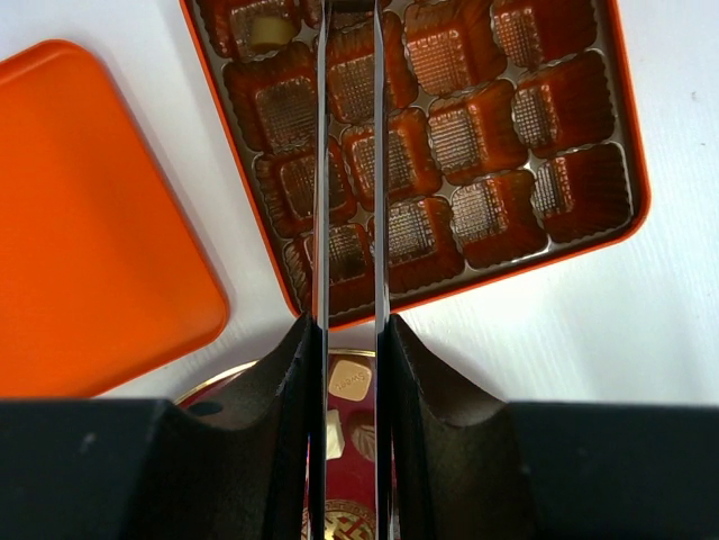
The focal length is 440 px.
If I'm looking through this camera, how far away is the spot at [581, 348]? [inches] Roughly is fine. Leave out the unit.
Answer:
11
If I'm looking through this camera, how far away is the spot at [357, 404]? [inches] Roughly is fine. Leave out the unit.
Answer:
11
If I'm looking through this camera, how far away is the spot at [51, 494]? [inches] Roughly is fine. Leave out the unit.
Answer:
1
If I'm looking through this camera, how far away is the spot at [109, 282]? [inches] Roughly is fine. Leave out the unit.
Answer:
10
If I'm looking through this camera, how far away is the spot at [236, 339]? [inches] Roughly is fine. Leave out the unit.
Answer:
11
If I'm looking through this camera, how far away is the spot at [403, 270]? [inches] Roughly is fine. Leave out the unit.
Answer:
10
